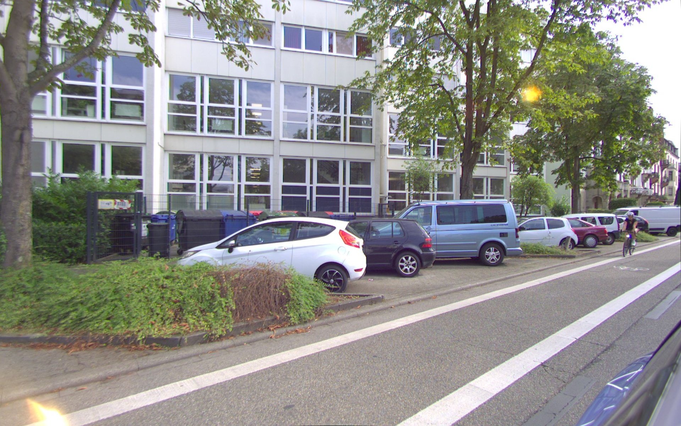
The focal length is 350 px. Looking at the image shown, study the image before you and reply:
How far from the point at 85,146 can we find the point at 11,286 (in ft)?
46.8

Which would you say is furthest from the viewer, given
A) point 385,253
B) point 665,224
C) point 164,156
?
point 665,224

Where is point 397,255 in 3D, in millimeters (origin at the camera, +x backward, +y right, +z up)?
(-8908, 1550, -1124)

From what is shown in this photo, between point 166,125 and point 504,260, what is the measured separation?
51.1 ft

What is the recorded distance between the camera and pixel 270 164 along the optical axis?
17.9m

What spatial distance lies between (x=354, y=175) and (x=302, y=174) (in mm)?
3501

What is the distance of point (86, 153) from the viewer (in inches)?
728

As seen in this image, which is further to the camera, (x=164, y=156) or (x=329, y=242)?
(x=164, y=156)

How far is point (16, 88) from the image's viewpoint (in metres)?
5.28

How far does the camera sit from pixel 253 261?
6647mm

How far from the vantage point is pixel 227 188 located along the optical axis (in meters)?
19.5

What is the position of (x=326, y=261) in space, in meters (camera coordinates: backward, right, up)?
(-6.74, -0.18, -0.97)

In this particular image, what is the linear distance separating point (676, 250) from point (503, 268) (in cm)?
1088

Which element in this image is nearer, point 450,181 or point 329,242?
point 329,242

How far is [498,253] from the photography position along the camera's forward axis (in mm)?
10468

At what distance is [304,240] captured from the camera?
668 cm

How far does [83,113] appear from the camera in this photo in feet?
51.3

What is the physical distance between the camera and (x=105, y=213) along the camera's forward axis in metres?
11.3

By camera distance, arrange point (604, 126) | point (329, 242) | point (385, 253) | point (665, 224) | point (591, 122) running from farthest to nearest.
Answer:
point (665, 224), point (591, 122), point (604, 126), point (385, 253), point (329, 242)

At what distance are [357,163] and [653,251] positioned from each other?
1502 centimetres

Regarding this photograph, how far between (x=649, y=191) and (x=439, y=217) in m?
66.1

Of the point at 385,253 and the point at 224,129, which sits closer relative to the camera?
the point at 385,253

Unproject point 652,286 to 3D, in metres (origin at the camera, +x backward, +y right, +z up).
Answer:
(-7.35, 6.61, -1.56)
